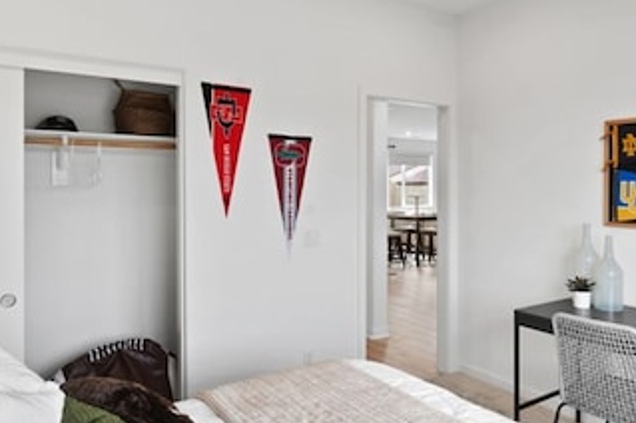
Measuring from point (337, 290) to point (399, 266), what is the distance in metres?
6.00

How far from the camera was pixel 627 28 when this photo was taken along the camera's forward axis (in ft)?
9.25

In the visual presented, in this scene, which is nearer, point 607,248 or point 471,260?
point 607,248

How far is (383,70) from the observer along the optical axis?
3625 mm

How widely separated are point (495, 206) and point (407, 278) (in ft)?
15.3

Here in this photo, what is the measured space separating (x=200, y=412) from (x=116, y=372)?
1340 mm

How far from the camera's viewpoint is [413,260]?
10.1 metres

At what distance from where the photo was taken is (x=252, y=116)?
10.4 feet

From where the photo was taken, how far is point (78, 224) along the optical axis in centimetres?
317

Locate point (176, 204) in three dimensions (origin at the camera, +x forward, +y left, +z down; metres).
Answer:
(3.33, 0.82, -0.04)

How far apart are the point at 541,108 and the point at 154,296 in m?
2.67

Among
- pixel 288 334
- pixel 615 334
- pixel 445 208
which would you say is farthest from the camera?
pixel 445 208

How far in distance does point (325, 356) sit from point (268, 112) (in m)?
1.56

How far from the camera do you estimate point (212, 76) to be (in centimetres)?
304

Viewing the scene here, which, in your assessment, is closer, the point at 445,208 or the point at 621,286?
the point at 621,286

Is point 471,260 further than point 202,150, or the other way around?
point 471,260

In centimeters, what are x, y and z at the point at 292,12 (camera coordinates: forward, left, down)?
(327, 14, -120)

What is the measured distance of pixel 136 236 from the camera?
11.0 feet

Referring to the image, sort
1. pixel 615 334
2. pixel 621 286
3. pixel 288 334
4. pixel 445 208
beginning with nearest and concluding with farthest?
pixel 615 334
pixel 621 286
pixel 288 334
pixel 445 208

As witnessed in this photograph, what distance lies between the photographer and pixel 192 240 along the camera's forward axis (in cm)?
301

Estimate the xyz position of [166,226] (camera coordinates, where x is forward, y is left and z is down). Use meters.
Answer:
(3.42, 0.90, 0.09)

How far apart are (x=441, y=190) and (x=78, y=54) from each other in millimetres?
2496

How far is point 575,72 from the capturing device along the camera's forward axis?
3105mm
